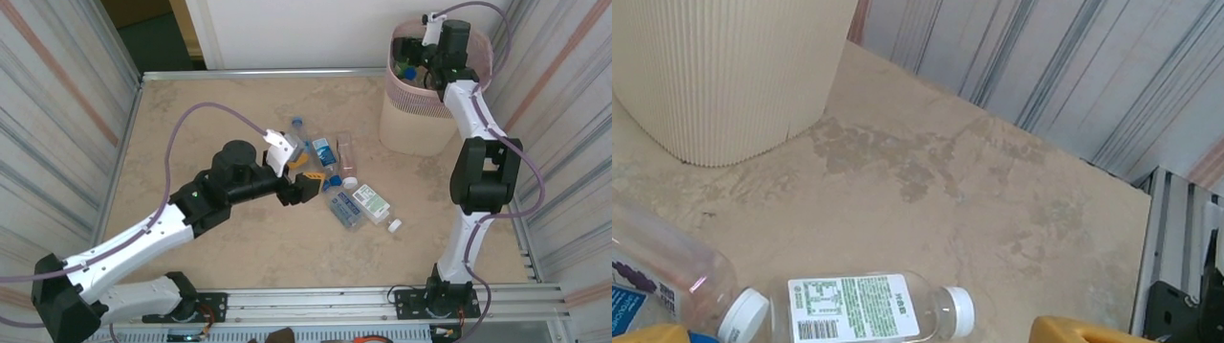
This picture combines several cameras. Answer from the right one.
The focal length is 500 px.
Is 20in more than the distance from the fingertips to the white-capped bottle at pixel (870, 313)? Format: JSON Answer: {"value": true}
